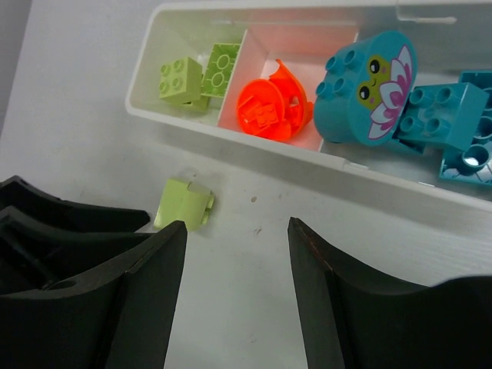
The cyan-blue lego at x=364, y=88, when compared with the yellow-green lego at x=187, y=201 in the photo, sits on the right.
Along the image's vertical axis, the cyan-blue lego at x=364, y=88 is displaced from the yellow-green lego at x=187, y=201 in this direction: up.
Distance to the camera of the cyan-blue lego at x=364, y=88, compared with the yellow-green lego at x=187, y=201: closer.
